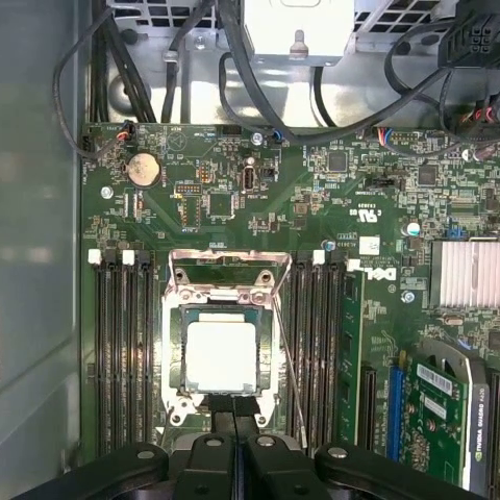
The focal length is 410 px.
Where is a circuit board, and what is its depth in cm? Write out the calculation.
Pixel: (350, 200)
Edges: (311, 147), (311, 442)
Size in the image = 442 - 147 = 295 px
Physical size ~ 19.5 cm
Distance = focal length * physical size / size in the image = 410 * 19.5 / 295 = 27.1 cm
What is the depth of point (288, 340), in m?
0.272
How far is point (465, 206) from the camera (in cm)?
26.9
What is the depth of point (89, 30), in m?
0.242
